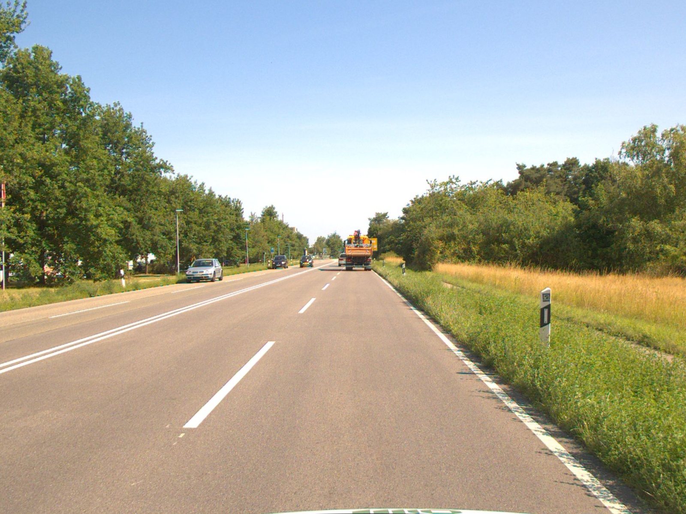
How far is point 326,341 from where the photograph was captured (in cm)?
1231

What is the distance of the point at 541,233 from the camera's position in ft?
171

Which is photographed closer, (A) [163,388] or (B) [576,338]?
(A) [163,388]

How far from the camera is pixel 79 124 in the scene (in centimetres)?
4450

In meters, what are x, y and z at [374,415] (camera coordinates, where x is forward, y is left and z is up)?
(6.66, -0.30, -1.45)

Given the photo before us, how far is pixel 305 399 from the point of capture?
24.1 ft

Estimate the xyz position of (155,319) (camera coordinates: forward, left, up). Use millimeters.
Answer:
(16372, 4372, -1391)

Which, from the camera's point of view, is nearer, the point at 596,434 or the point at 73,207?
the point at 596,434

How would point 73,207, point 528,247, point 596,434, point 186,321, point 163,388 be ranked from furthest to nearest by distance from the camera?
point 528,247
point 73,207
point 186,321
point 163,388
point 596,434

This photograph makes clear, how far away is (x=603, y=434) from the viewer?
17.7 ft

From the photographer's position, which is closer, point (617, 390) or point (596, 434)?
point (596, 434)

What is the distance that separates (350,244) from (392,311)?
50.7 meters

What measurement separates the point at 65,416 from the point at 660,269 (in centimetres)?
4486

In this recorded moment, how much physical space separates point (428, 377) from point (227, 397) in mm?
2593

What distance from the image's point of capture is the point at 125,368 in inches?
373

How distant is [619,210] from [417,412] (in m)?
45.9

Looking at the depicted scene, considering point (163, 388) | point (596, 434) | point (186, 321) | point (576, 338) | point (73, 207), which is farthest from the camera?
point (73, 207)

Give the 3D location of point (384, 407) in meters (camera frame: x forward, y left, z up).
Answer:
(6.97, -0.42, -1.45)

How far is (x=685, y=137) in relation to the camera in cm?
4647

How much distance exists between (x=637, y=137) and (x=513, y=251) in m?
12.5

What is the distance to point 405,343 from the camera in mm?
12167

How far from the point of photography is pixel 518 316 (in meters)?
12.2

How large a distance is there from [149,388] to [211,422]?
6.16 feet
